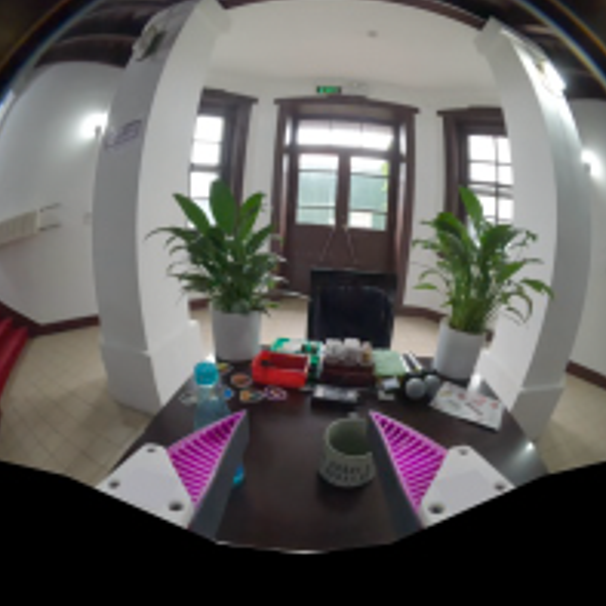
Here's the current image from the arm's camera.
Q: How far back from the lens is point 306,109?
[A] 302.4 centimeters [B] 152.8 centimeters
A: A
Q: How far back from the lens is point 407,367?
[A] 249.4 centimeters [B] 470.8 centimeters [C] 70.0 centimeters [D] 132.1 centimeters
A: C
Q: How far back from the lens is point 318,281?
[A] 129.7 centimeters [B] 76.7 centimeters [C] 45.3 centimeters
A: A
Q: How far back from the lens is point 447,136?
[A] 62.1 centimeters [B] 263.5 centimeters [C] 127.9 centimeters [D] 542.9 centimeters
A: B
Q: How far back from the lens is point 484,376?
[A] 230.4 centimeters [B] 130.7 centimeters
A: B
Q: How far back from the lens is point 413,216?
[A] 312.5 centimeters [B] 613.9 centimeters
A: A
